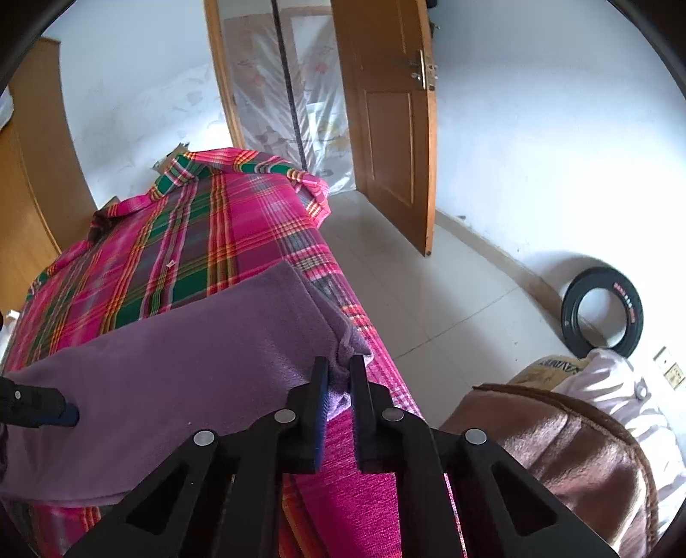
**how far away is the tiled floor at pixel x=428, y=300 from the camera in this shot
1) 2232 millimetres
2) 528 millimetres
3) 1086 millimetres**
3

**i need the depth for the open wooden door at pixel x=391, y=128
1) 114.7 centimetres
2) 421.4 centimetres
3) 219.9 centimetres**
1

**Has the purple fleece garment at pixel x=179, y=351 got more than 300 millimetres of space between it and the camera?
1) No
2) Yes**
1

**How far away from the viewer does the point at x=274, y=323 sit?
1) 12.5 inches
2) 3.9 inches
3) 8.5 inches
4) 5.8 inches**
4

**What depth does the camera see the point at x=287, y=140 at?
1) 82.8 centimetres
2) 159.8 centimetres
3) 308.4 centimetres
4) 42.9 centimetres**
2

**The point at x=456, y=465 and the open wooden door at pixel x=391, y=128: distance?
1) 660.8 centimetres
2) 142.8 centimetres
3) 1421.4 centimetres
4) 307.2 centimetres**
2

